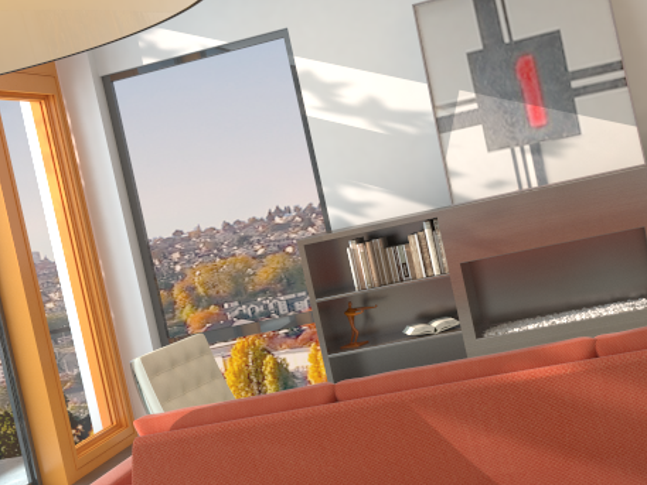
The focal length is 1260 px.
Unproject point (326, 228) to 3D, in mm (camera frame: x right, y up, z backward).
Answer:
(17, 97, -8647)

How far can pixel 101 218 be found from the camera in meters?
8.78

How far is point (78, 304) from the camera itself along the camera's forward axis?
852cm

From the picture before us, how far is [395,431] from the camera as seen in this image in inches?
144

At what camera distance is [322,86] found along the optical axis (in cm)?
853

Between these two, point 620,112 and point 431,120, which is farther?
point 431,120

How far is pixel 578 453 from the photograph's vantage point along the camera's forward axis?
11.7 feet

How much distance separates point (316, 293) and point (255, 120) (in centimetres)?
143

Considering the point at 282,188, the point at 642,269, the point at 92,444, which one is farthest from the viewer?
the point at 282,188

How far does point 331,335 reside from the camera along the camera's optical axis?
8188mm

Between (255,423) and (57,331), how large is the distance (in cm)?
465

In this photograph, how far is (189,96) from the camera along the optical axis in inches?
346

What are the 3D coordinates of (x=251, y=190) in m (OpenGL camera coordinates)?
(-0.51, 0.37, -8.76)

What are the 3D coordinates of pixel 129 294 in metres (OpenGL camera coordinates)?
(-1.37, -0.37, -8.78)

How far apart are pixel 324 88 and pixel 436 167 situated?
0.93 meters

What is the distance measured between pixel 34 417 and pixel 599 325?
3458 mm

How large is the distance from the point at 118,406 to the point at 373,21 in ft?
10.4

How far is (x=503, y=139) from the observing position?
800 cm

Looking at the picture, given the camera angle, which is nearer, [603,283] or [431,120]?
[603,283]

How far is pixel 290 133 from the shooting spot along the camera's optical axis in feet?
28.5

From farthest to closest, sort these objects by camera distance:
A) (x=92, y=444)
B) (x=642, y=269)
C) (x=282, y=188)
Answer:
(x=282, y=188) > (x=92, y=444) > (x=642, y=269)

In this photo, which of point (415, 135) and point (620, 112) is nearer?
point (620, 112)

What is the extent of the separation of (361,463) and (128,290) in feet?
17.4
